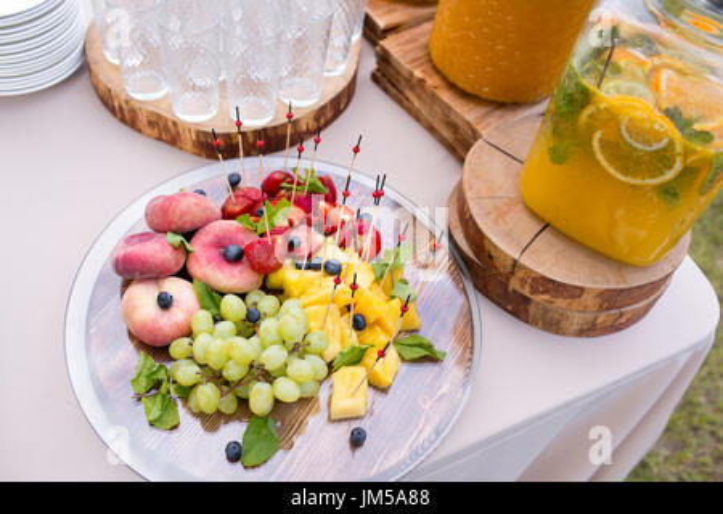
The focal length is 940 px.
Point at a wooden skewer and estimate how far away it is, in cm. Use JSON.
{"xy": [241, 148], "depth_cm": 94.3}
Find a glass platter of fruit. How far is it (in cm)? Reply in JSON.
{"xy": [272, 328], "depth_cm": 80.5}
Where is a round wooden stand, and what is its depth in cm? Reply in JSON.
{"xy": [224, 121], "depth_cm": 100.6}
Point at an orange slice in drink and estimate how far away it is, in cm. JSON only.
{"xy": [638, 145], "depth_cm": 80.4}
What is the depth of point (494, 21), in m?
0.958
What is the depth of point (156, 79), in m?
1.029
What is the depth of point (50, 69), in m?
1.048
